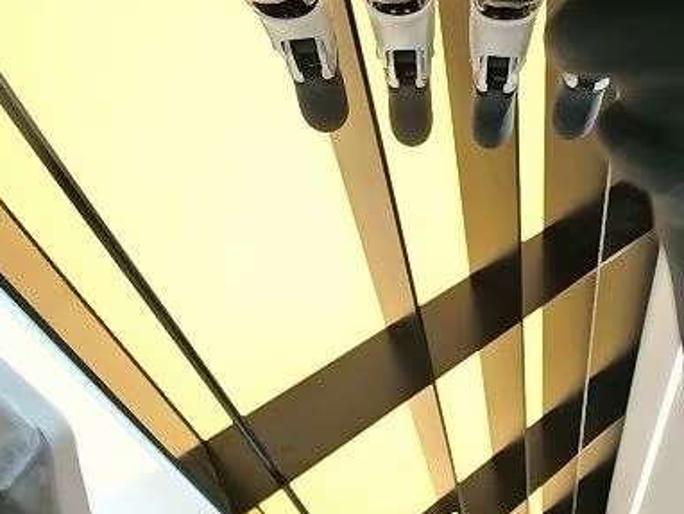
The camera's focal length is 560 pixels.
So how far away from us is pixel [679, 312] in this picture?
~7.7 cm

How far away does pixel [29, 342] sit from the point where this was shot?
~49.0 cm

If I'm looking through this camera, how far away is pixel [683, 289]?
~7.3 cm

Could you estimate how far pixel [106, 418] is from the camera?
~57.3 cm

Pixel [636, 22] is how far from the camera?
~5.5 cm

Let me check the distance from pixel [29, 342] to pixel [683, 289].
~51.0 cm

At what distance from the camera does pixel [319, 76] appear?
~15.4 cm

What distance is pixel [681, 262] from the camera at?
~7.0 cm

